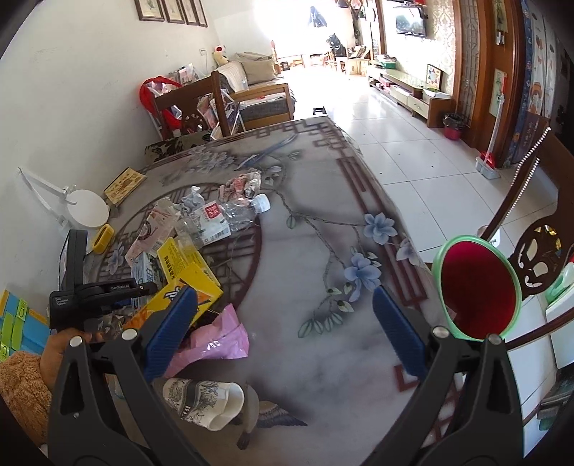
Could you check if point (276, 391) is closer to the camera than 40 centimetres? yes
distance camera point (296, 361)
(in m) roughly 0.23 metres
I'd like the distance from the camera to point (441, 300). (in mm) roughly 242 millimetres
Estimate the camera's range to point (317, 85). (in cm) roughly 341 centimetres
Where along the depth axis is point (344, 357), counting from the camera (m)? roughly 0.22 metres
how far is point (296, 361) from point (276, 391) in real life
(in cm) roughly 5 centimetres
